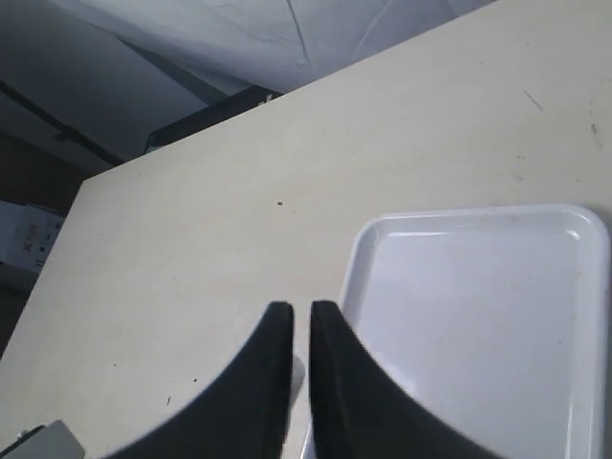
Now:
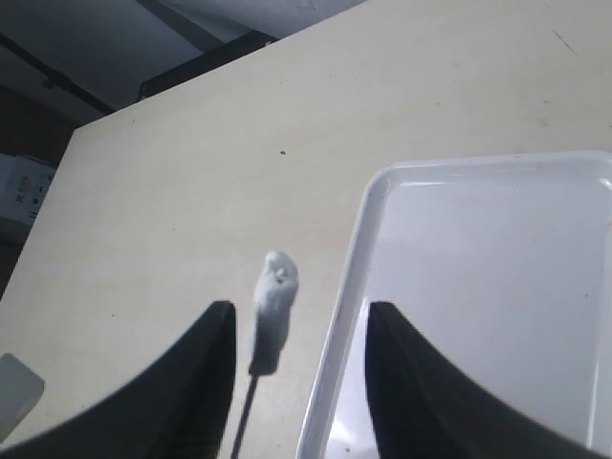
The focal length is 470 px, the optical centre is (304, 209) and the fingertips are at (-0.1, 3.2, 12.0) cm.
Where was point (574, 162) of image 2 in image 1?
[545, 215]
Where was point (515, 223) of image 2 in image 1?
[494, 272]
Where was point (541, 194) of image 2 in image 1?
[517, 245]
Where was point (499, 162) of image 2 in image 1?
[479, 214]
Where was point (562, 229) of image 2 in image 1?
[537, 279]
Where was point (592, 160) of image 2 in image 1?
[562, 213]
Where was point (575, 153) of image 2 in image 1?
[546, 207]
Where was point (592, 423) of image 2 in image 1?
out of view
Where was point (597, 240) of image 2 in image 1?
[568, 289]
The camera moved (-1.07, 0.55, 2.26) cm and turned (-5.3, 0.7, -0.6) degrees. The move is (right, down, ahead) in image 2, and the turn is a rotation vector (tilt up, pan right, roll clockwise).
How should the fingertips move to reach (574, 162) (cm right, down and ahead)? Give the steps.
In image 1: (545, 215)
Lens distortion: small
Without the rotation = (545, 215) rotated by (5.3, -0.7, 0.6) degrees = (539, 174)
Parallax in x = 539 - 574 = -35 px
Pixels from centre = 539 - 304 = 235 px
Depth = (focal length * move right - pixels from centre * move ahead) / parallax = (470 * (-1.07) - 235 * 2.26) / (-35) = (-502.9 - 531.1) / (-35) = -1034 / (-35) = 29.5 cm
Right of the camera: about 16.8 cm
Down from the camera: about -2.9 cm
Offset = (right, down, depth) - fingertips = (16.8, -2.9, 29.5) - (-0.1, 3.2, 12.0) = (16.9, -6.1, 17.5) cm
Between the fingers? no
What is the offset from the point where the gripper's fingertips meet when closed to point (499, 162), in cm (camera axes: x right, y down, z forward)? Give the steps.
In image 1: (479, 214)
Lens distortion: small
Without the rotation = (479, 214) rotated by (5.3, -0.7, 0.6) degrees = (473, 172)
Parallax in x = 473 - 499 = -26 px
Pixels from centre = 473 - 304 = 169 px
Depth = (focal length * move right - pixels from centre * move ahead) / parallax = (470 * (-1.07) - 169 * 2.26) / (-26) = (-502.9 - 381.94) / (-26) = -884.84 / (-26) = 34.0 cm
Right of the camera = (x - centre x) * depth / focal length = (499 - 304) * 34.0 / 470 = 14.1 cm
Down from the camera = (y - centre y) * depth / focal length = (162 - 209) * 34.0 / 470 = -3.4 cm
Offset = (right, down, depth) - fingertips = (14.1, -3.4, 34.0) - (-0.1, 3.2, 12.0) = (14.2, -6.6, 22.0) cm
Between the fingers? no
